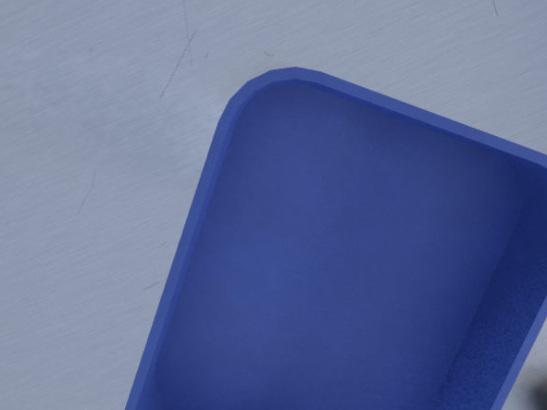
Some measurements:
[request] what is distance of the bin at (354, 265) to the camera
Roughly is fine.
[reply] ~33 centimeters.
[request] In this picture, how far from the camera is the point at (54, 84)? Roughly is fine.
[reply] ~31 centimeters.
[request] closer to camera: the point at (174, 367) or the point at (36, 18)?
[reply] The point at (36, 18).
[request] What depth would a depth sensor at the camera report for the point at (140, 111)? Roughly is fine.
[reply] ~31 centimeters.
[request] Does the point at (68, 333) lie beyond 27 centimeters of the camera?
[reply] Yes.
